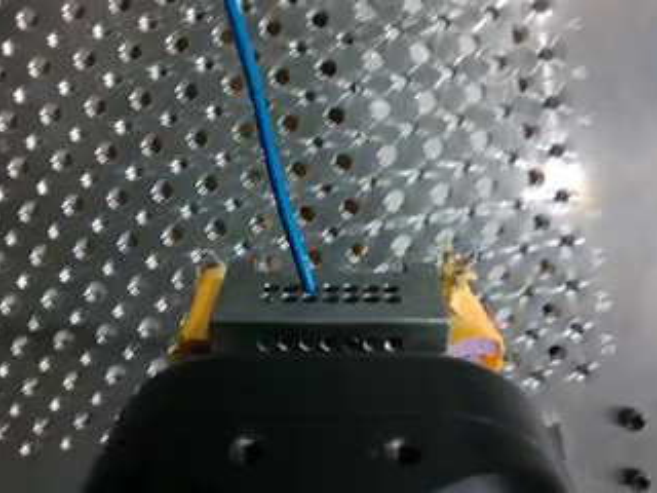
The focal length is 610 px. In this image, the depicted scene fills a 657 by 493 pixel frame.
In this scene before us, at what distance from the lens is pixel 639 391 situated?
0.281 metres

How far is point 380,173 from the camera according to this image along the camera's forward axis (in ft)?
0.881

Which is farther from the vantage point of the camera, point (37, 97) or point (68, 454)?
point (68, 454)

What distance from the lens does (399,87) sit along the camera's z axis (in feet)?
0.865

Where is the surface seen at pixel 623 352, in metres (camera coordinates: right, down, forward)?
(0.133, 0.048, 0.278)

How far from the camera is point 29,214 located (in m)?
0.275

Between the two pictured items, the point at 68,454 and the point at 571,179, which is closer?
the point at 571,179

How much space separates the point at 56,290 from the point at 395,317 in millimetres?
219

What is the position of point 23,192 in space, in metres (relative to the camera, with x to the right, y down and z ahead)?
(-0.134, -0.024, 0.273)

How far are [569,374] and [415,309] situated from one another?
0.657ft

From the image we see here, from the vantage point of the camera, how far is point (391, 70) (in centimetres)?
26.1

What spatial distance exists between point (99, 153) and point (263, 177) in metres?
0.072

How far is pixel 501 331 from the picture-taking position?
278 mm

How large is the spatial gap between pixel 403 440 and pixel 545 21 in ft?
0.763

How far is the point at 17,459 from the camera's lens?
0.962 feet

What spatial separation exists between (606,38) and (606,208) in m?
0.071

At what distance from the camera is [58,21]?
0.261 metres

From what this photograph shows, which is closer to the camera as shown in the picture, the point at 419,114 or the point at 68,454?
the point at 419,114

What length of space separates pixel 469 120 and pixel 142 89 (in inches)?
5.53

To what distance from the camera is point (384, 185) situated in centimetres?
26.9

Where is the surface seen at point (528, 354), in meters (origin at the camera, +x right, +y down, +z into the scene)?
(0.091, 0.049, 0.279)
